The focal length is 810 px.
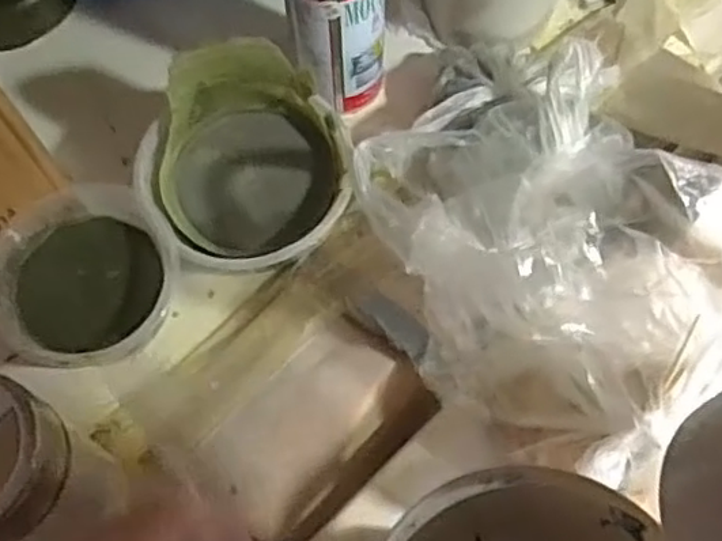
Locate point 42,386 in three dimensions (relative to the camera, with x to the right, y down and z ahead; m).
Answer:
(-0.201, 0.074, 0.506)

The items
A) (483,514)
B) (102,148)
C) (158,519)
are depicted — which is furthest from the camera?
(102,148)

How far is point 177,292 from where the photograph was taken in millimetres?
530

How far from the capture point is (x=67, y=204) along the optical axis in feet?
1.650

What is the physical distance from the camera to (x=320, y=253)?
53.6 cm

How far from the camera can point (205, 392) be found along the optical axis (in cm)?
50.1

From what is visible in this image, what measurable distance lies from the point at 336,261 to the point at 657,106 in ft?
0.773

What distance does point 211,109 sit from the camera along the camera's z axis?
0.529 meters

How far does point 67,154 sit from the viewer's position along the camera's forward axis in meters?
0.588

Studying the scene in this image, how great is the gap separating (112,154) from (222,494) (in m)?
0.262

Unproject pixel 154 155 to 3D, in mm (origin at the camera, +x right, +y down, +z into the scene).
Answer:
(-132, -73, 514)

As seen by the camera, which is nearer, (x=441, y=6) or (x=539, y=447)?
(x=539, y=447)

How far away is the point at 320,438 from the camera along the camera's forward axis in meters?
0.485

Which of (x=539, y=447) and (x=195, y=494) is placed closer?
(x=539, y=447)

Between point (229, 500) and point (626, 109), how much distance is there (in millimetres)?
363

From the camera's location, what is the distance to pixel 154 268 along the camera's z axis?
49.5cm

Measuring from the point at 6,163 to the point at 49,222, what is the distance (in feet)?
0.186

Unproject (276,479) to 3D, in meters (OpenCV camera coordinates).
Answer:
(-0.050, 0.124, 0.479)

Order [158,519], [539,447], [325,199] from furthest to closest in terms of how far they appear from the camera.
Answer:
1. [325,199]
2. [158,519]
3. [539,447]

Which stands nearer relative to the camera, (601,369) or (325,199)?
(601,369)

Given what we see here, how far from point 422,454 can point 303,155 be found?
20.5 cm

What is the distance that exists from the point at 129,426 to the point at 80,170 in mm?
196

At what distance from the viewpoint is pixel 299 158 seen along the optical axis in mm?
532
